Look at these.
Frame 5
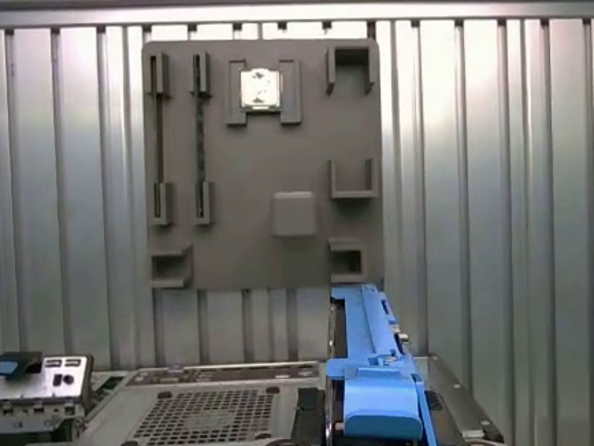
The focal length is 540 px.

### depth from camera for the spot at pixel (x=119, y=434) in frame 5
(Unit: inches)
around 14.2 inches

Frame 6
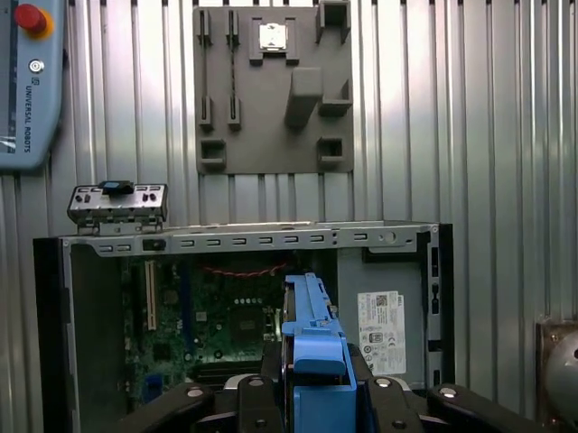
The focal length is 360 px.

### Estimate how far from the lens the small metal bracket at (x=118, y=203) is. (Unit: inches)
around 13.3 inches

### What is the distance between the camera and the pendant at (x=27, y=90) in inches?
around 16.8 inches

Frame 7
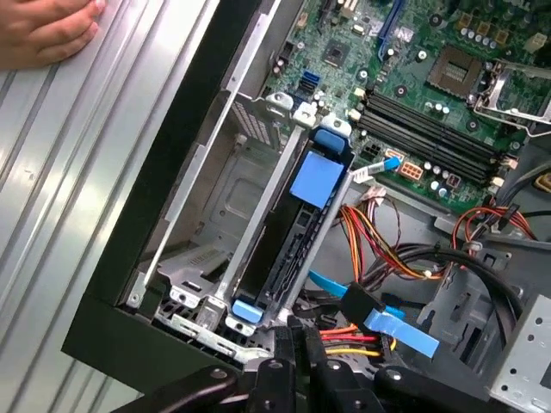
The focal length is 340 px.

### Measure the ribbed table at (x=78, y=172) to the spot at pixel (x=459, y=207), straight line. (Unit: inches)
around 15.4 inches

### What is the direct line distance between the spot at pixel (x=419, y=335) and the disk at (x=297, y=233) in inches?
around 3.2 inches

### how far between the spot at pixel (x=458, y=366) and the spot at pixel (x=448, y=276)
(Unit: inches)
around 2.7 inches

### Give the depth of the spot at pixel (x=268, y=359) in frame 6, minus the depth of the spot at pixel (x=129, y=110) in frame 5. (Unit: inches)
-14.1 inches

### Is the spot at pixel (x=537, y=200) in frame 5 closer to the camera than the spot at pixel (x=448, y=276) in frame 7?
no

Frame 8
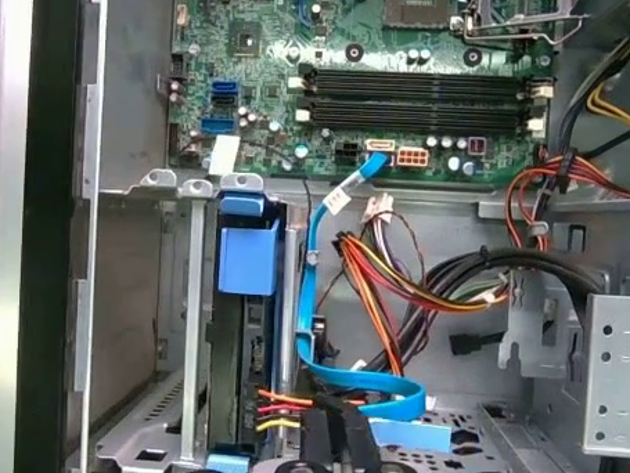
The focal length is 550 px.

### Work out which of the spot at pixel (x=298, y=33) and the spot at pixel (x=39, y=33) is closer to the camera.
the spot at pixel (x=39, y=33)

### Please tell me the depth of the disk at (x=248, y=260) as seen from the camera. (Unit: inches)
around 8.7 inches

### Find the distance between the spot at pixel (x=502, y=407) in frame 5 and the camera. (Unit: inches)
around 19.4 inches

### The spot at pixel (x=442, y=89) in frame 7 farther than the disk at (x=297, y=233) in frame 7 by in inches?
around 5.0 inches

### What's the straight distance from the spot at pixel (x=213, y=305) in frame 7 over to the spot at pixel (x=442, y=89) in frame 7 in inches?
around 11.4 inches

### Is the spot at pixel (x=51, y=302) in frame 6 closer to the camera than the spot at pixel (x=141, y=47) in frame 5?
yes

